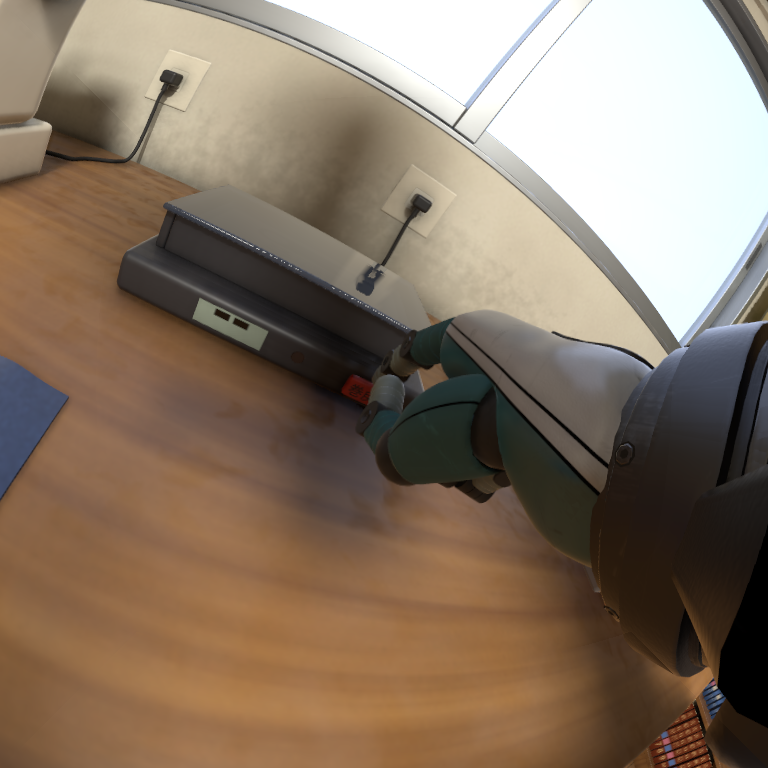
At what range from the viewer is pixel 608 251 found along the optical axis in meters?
0.594

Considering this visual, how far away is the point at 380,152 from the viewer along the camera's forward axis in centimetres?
44.5

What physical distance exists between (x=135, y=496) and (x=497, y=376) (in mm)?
140

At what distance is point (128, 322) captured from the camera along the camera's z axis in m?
0.183

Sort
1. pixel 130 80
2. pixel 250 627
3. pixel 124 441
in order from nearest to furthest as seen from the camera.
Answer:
pixel 250 627
pixel 124 441
pixel 130 80

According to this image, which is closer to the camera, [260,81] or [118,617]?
[118,617]

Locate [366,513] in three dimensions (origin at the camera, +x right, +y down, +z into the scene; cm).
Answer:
(-0.9, 7.0, 18.9)

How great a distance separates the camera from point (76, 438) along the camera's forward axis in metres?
0.116

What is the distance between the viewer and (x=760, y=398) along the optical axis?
29 millimetres

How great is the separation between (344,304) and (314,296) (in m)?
0.021

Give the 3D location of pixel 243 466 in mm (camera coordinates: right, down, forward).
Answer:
(-68, 40, 166)

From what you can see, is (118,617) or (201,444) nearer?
(118,617)

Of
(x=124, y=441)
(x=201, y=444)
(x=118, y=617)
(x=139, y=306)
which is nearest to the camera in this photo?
(x=118, y=617)

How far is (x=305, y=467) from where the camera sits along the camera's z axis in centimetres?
19.0

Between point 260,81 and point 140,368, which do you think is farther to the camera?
point 260,81

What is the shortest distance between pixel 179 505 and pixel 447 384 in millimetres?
117

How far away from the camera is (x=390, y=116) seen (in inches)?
16.33

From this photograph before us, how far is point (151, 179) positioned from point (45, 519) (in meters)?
0.478

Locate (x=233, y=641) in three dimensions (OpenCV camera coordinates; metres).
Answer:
(-0.054, 0.092, 0.100)

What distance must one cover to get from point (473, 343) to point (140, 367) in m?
0.169

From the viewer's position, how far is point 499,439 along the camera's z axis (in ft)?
0.262

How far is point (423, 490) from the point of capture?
23.3 cm

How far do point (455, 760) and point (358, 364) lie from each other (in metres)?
0.236
